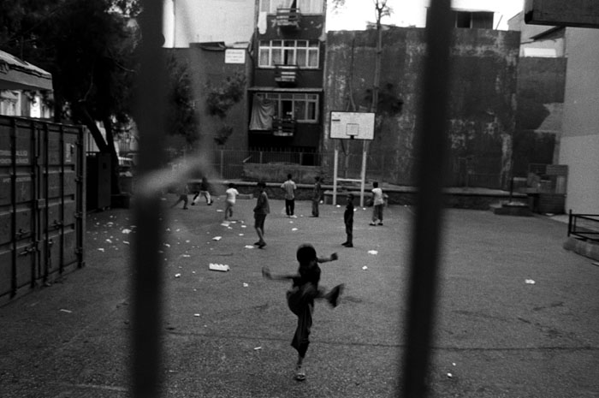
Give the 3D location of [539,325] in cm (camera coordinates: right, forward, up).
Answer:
(283, 647, -149)

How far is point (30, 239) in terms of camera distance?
23.0 ft

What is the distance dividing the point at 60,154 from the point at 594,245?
10.8m

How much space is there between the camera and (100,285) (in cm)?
771

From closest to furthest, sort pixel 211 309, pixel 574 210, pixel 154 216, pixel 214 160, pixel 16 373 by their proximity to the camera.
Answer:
pixel 154 216 → pixel 214 160 → pixel 16 373 → pixel 211 309 → pixel 574 210

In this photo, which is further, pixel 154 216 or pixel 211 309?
pixel 211 309

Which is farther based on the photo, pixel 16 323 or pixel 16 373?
pixel 16 323

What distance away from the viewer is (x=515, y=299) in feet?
25.4

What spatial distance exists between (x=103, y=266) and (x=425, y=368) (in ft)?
28.0

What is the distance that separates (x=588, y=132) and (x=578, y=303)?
1240cm

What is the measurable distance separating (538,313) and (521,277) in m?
2.50

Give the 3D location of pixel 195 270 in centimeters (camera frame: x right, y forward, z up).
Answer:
(-170, 898, -116)

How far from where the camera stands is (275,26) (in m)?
29.6

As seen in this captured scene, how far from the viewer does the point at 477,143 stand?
20.5 meters

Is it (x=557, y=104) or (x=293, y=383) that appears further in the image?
(x=557, y=104)

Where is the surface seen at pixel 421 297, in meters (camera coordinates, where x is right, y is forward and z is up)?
(0.28, 1.26, -0.23)

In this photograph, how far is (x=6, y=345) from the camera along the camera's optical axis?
512 centimetres

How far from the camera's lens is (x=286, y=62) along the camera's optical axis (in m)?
30.3

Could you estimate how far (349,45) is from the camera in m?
28.5

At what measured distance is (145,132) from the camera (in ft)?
4.12

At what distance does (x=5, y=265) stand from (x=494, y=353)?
5485 mm

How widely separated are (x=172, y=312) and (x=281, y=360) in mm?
1931

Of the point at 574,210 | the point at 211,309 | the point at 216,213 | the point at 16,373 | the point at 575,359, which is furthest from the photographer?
the point at 574,210
